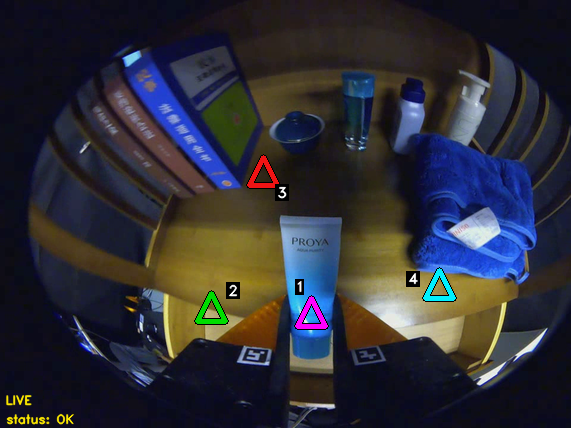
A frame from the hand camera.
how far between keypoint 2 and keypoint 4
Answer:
0.261 m
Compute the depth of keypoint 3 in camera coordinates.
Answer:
0.278 m
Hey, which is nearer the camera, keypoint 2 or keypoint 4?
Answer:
keypoint 4
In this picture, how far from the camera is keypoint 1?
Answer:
0.113 m
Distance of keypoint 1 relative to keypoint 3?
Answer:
0.226 m
